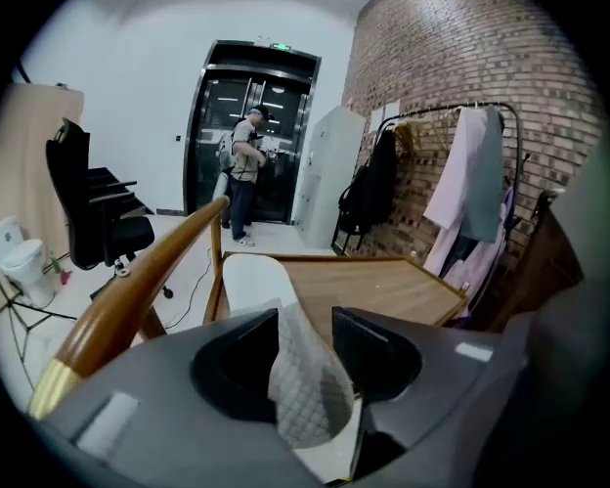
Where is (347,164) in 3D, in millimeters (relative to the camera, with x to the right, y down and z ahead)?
(521, -969, 1635)

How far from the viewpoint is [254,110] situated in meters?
1.22

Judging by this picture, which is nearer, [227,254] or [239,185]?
[227,254]

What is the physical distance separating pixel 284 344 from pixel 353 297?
0.583 feet

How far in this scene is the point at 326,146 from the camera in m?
1.55

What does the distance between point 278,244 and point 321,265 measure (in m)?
1.67

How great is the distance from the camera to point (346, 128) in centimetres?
143.9

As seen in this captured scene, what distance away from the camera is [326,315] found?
227mm

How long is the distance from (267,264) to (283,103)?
3.00 metres

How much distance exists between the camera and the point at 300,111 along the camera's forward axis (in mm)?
2062

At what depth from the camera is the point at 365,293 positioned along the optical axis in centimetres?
29.9

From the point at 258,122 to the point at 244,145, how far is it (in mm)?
394

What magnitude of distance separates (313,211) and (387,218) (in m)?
0.92

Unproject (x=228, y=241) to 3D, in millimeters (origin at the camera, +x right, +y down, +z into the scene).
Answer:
(-971, -33, 1749)

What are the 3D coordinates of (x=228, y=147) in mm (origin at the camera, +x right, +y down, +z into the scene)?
(-784, -984, 1238)

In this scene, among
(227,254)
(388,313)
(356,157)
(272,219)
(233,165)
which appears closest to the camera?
(388,313)

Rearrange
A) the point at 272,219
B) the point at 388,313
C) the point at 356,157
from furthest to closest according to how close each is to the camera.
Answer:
1. the point at 272,219
2. the point at 356,157
3. the point at 388,313

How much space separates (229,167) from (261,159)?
0.35 m

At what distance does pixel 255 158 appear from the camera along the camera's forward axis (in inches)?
51.88

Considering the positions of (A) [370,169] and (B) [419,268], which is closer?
(B) [419,268]

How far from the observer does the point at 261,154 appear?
51.61 inches

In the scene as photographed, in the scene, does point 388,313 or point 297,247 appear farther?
point 297,247

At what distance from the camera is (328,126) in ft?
4.94
